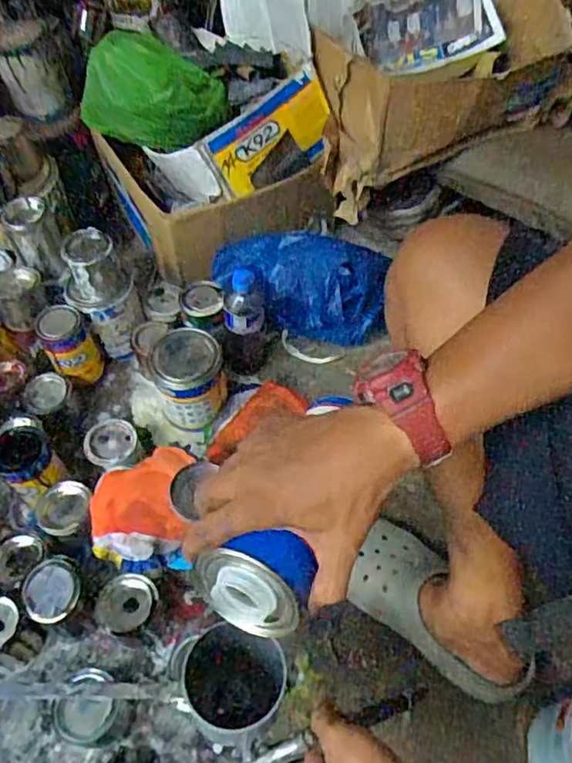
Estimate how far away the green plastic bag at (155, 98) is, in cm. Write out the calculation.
Edge pixels: (80, 106), (230, 106)
Actual size ~ 23.8 cm
Apparent size = 230 - 80 = 150 px
Focal length ~ 600 px
Depth = focal length * actual size / apparent size = 600 * 23.8 / 150 = 95.2 cm
